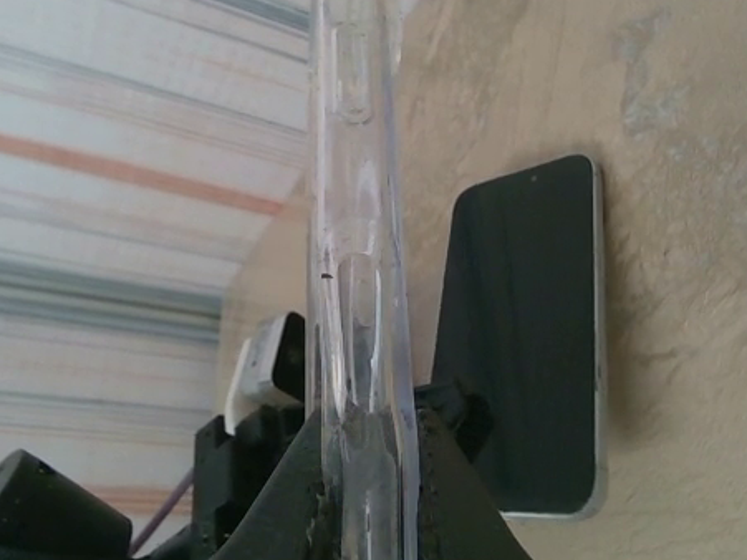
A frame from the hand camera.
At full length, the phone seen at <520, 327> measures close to 142 mm.
